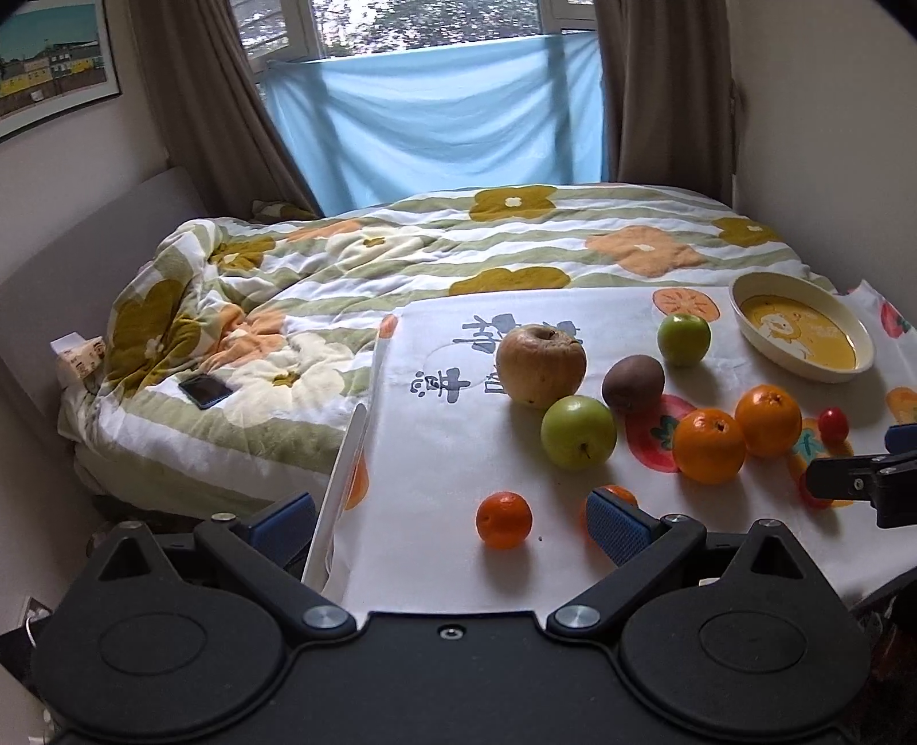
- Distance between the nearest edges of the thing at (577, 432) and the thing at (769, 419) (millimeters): 103 mm
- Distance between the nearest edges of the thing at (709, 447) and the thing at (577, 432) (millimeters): 45 mm
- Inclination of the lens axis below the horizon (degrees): 40°
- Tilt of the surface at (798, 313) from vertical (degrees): 86°
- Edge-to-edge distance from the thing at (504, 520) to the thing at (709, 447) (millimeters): 112 mm
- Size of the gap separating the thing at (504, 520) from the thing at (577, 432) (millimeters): 41 mm
